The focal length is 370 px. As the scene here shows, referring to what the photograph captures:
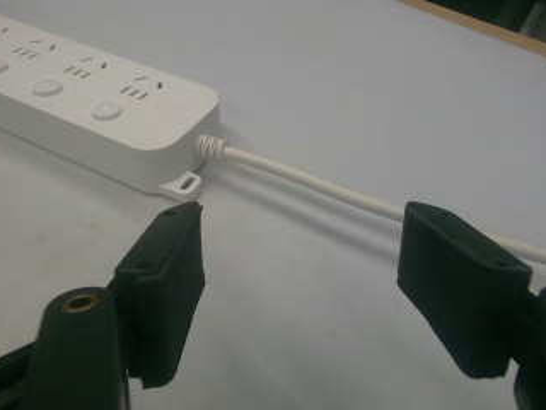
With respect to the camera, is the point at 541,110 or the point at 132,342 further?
the point at 541,110

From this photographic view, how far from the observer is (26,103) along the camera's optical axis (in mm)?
193

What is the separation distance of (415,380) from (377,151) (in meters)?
0.144

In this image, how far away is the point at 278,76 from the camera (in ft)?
0.981

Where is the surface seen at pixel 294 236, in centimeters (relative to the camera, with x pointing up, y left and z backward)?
(-1.6, -1.1, -19.1)

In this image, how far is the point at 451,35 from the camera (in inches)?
15.24

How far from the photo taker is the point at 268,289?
0.169m

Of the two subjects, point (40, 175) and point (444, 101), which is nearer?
point (40, 175)

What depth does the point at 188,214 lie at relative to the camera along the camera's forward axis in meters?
0.092

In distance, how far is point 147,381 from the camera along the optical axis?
0.072m

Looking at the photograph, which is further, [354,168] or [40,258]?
[354,168]

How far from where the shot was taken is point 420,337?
16.2cm

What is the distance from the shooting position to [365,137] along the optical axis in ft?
0.837

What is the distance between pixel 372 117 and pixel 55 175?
212mm

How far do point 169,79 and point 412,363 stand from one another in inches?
7.73

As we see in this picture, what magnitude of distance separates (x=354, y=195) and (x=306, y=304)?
59 millimetres

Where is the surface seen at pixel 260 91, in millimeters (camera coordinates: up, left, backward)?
(86, 10, -281)
